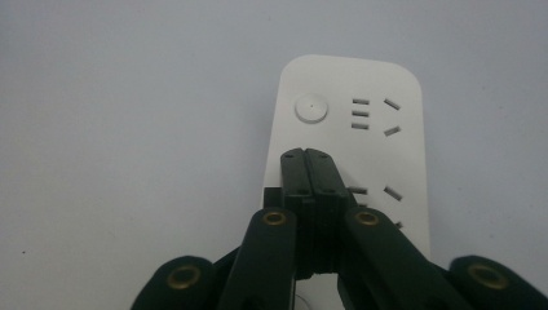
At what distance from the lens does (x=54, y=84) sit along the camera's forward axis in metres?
0.171

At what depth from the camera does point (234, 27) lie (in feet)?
0.608

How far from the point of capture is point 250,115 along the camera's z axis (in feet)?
0.531

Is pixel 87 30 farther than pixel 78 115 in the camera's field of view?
Yes

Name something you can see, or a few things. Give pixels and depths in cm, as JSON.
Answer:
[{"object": "power strip", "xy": [368, 78], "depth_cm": 13.2}]

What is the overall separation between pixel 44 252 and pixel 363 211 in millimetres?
153

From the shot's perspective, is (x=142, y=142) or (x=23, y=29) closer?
(x=142, y=142)

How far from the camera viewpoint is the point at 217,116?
162mm

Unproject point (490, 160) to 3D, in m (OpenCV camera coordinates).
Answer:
(0.118, 0.003, 0.151)

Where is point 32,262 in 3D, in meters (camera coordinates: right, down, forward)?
(-0.116, 0.052, 0.135)

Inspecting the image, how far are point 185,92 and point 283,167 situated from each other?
0.105m

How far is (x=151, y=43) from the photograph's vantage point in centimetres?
18.2

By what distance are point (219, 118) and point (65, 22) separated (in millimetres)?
133

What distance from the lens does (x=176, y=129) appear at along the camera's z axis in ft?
0.522

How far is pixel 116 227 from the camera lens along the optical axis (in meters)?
0.140

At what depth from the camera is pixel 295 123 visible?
12.4 cm

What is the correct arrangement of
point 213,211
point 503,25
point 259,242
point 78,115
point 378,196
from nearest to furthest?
point 259,242
point 378,196
point 213,211
point 78,115
point 503,25

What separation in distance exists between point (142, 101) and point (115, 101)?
0.65 inches
